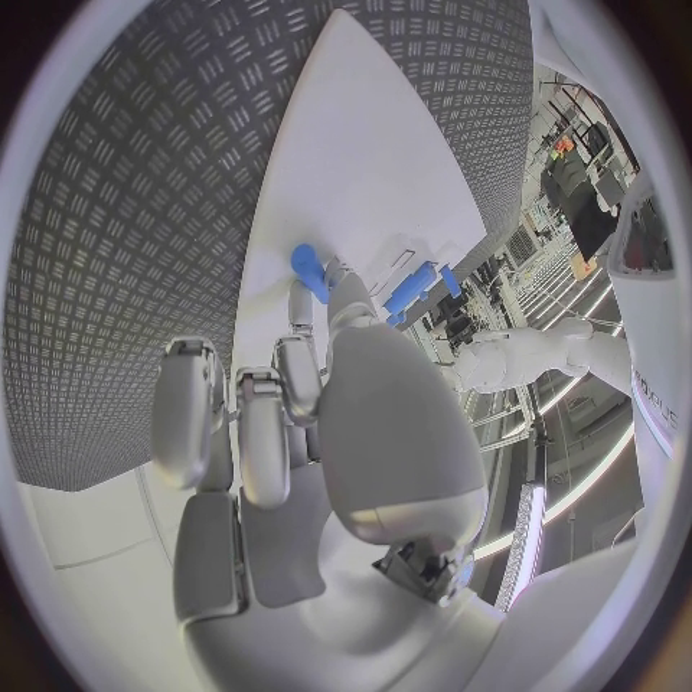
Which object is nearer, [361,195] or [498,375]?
[361,195]

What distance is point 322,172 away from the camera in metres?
0.070

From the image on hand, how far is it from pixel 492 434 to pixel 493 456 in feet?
0.759

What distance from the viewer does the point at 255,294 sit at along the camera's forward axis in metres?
0.112

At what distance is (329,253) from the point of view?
11.9 centimetres

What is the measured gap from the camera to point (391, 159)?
0.080 metres

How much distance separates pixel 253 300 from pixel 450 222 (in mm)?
196

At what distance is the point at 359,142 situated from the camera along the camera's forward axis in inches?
2.57

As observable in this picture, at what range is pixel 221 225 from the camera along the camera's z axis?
6.9 cm

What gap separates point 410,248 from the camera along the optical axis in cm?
14.5

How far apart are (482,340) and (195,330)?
48.7 centimetres

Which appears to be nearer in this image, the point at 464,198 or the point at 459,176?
the point at 459,176

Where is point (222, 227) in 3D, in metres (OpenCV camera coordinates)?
(-0.051, -0.041, 0.070)

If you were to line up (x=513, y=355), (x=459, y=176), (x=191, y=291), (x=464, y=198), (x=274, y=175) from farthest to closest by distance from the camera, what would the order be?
(x=513, y=355), (x=464, y=198), (x=459, y=176), (x=191, y=291), (x=274, y=175)

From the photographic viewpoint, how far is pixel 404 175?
0.303 feet

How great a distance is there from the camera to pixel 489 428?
2.041 meters

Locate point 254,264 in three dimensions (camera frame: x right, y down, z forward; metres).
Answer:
(-0.044, -0.034, 0.093)

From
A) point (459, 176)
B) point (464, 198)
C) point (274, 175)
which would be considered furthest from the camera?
point (464, 198)

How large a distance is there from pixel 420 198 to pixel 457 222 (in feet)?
0.331

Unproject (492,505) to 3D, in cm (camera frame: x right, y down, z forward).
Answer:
(173.7, 145.9, 151.5)

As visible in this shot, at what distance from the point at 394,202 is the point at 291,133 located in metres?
0.078

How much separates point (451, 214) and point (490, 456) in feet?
9.273
